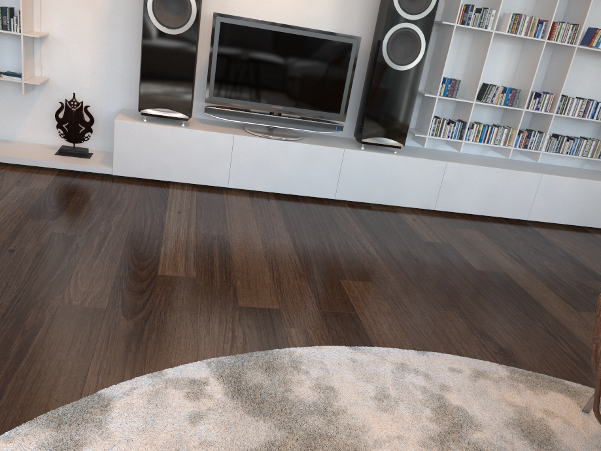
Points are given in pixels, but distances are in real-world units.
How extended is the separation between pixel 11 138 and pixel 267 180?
1524 mm

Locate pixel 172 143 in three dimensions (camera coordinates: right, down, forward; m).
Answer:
(-0.71, -0.45, 3.21)

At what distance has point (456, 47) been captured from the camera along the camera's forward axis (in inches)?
144

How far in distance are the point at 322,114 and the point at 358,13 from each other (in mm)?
622

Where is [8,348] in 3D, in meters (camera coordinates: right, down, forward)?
(-0.83, 0.35, 1.61)

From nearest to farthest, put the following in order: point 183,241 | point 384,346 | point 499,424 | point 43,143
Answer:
point 499,424, point 384,346, point 183,241, point 43,143

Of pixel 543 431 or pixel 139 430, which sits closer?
pixel 139 430

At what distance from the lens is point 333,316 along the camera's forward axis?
212 centimetres

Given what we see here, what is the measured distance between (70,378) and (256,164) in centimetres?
199

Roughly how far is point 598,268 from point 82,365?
2715 millimetres

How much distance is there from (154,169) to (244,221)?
690 mm

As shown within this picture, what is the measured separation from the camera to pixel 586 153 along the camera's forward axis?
383 cm

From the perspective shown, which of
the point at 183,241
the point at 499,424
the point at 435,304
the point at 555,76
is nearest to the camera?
the point at 499,424

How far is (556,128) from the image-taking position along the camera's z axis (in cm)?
395

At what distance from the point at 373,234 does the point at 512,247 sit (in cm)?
82

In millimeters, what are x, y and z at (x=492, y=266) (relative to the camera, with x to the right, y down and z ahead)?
(955, 207, 2895)

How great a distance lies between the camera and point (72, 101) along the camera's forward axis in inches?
127

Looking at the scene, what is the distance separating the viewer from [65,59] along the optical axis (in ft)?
10.8

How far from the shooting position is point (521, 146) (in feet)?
12.2

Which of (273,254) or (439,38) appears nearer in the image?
(273,254)

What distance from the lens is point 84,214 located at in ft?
8.72

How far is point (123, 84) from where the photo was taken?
11.1 ft
